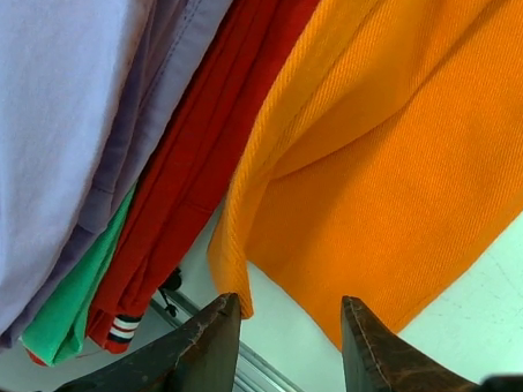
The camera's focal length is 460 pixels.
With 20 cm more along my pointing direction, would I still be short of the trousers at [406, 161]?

no

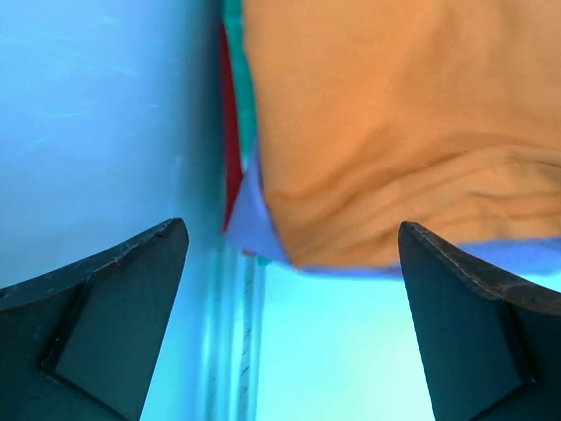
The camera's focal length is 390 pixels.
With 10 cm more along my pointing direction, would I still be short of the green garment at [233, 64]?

yes

